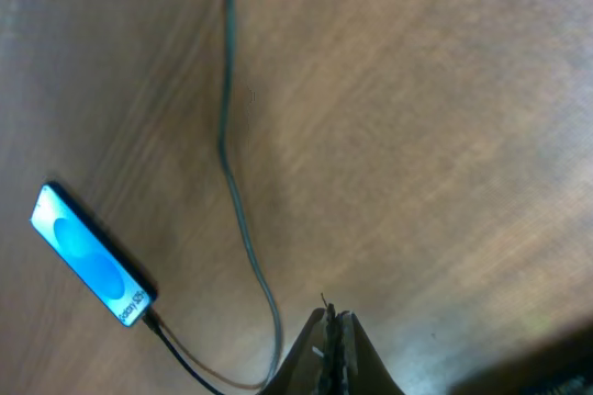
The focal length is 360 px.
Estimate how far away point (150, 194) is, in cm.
31.4
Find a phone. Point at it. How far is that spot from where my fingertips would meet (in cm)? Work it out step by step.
Where the fingertips would meet: pixel (336, 328), depth: about 9.5 cm
Phone: pixel (82, 245), depth: about 36.2 cm
Forward = object depth - fingertip depth = 36.2 - 9.5 = 26.7 cm
Right of the fingertips: about -26.0 cm
Down from the fingertips: about 1.4 cm
Straight-line distance = sqrt(forward^2 + right^2 + down^2) = sqrt(26.7^2 + (-26.0)^2 + 1.4^2) = 37.3 cm
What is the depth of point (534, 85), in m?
0.187
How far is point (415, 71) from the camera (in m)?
0.205
